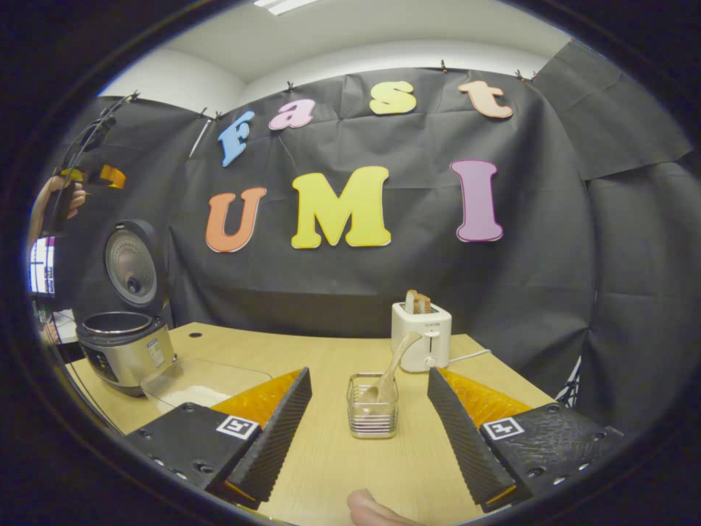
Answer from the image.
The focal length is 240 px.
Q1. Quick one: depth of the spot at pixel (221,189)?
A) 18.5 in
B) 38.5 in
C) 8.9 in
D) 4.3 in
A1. B

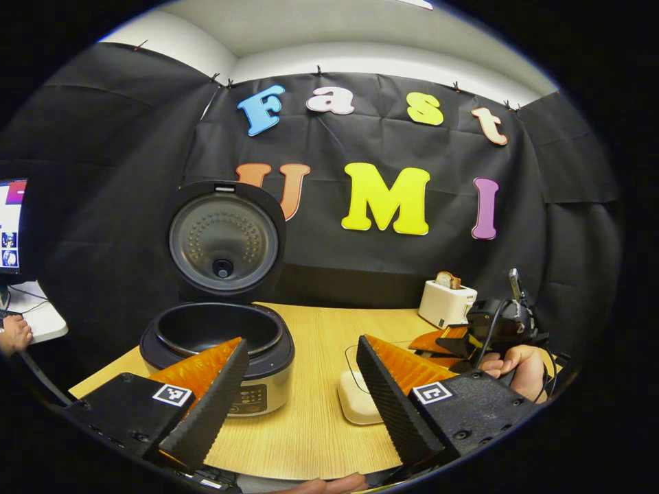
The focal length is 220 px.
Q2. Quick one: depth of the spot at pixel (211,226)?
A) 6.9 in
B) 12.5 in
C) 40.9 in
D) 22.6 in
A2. B

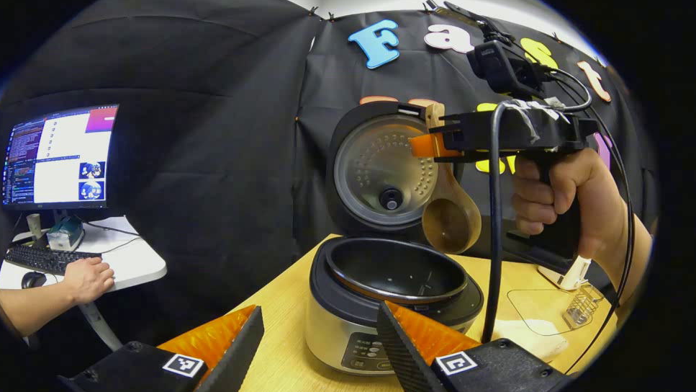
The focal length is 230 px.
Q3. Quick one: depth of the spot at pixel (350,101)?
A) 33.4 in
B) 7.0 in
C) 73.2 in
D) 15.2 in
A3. A

